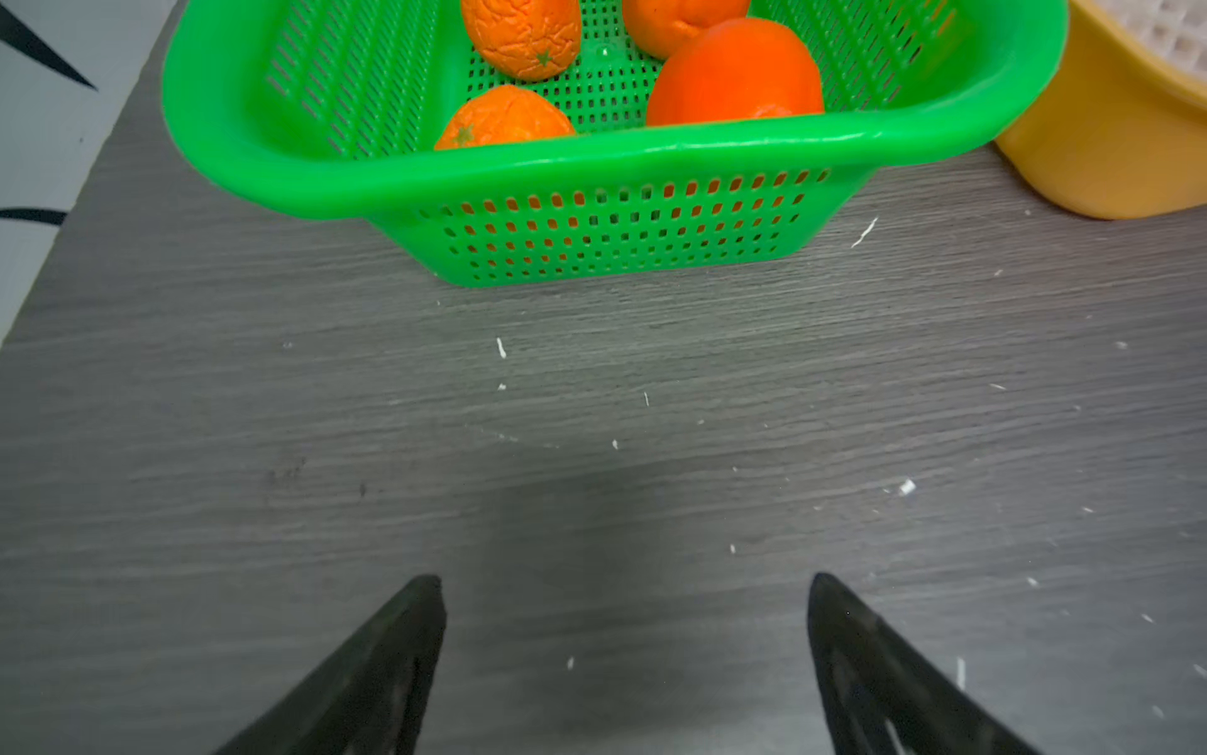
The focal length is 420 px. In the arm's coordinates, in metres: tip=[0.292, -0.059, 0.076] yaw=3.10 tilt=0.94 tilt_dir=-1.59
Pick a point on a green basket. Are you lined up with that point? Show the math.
Green basket: pixel (316, 92)
Going straight down, the gripper lands at: (620, 599)
Gap right in the picture ~ -0.114 m
Gap up in the picture ~ 0.161 m
Picture right, in the arm's axes = (cos(yaw), sin(yaw)) = (cos(3.10), sin(3.10)) = (-0.999, 0.042)
Picture up, in the arm's axes = (-sin(yaw), cos(yaw)) = (-0.042, -0.999)
Move = gap right * picture right + gap up * picture up = -0.114 * (-0.999, 0.042) + 0.161 * (-0.042, -0.999) = (0.107, -0.166) m
Target = tip + move = (0.292, -0.059) + (0.107, -0.166) = (0.399, -0.225) m
Length of the move = sqrt(0.107**2 + (-0.166)**2) = 0.197 m
Lined up (within 0.02 m)? 0.197 >= 0.02, so no
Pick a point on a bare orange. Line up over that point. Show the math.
Bare orange: pixel (664, 24)
Going straight down, the gripper lands at: (620, 599)
Gap right in the picture ~ 0.026 m
Gap up in the picture ~ 0.248 m
Picture right, in the arm's axes = (cos(yaw), sin(yaw)) = (cos(3.10), sin(3.10)) = (-0.999, 0.042)
Picture up, in the arm's axes = (-sin(yaw), cos(yaw)) = (-0.042, -0.999)
Move = gap right * picture right + gap up * picture up = 0.026 * (-0.999, 0.042) + 0.248 * (-0.042, -0.999) = (-0.036, -0.247) m
Target = tip + move = (0.292, -0.059) + (-0.036, -0.247) = (0.256, -0.306) m
Length of the move = sqrt((-0.036)**2 + (-0.247)**2) = 0.250 m
Lined up before the move (within 0.02 m)? 0.250 >= 0.02, so no
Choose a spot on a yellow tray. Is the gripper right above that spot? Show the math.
Yellow tray: pixel (1108, 143)
Going straight down, the gripper lands at: (620, 599)
Gap right in the picture ~ 0.205 m
Gap up in the picture ~ 0.156 m
Picture right, in the arm's axes = (cos(yaw), sin(yaw)) = (cos(3.10), sin(3.10)) = (-0.999, 0.042)
Picture up, in the arm's axes = (-sin(yaw), cos(yaw)) = (-0.042, -0.999)
Move = gap right * picture right + gap up * picture up = 0.205 * (-0.999, 0.042) + 0.156 * (-0.042, -0.999) = (-0.211, -0.147) m
Target = tip + move = (0.292, -0.059) + (-0.211, -0.147) = (0.081, -0.206) m
Length of the move = sqrt((-0.211)**2 + (-0.147)**2) = 0.257 m
Lined up (within 0.02 m)? 0.257 >= 0.02, so no
